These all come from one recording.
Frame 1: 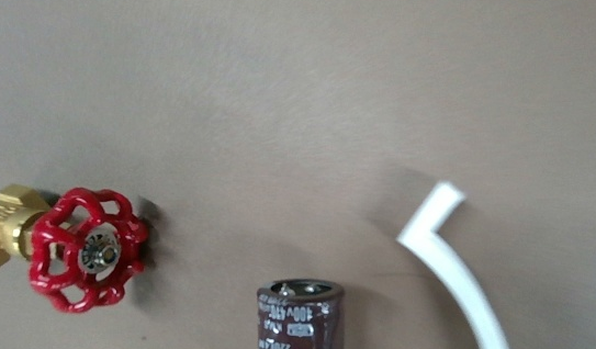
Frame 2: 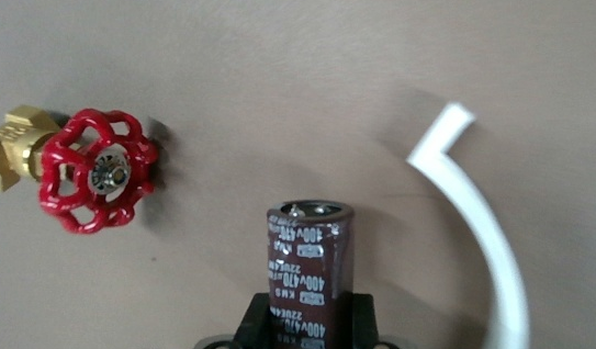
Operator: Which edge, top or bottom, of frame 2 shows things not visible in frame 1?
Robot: Bottom.
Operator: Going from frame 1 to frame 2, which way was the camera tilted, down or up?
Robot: Down.
